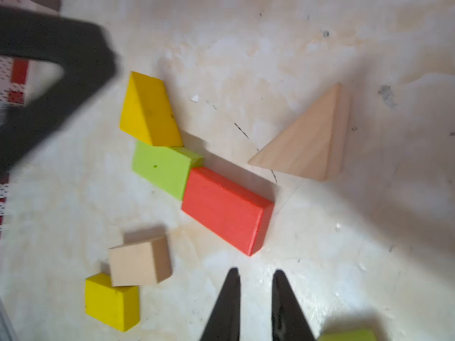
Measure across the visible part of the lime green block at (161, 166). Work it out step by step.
Physical span ≈ 3.2 cm
Edge pixels: (151, 183), (173, 147)
Span in pixels = √((173 − 151)² + (183 − 147)²) = 42 px
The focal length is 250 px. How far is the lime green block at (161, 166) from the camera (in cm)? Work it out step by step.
Distance = focal length × physical span ÷ span in pixels = 250 × 3.2 ÷ 42 = 19.0 cm
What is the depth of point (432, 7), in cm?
11.3
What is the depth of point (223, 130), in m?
0.172
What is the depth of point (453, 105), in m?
0.108
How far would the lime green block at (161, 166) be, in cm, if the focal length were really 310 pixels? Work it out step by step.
Distance = focal length × physical span ÷ span in pixels = 310 × 3.2 ÷ 42 = 23.6 cm
